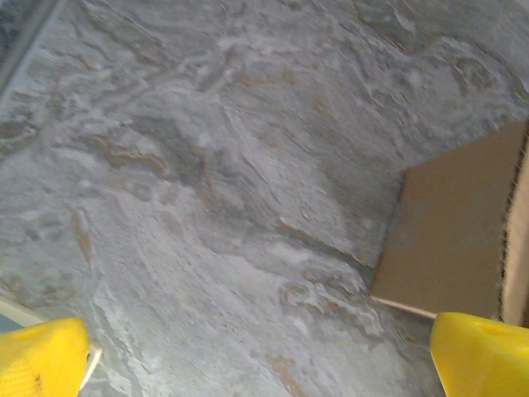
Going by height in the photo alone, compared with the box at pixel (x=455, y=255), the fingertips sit lower.
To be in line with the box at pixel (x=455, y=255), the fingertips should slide 13.1 centimeters right.
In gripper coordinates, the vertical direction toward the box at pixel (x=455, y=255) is down.
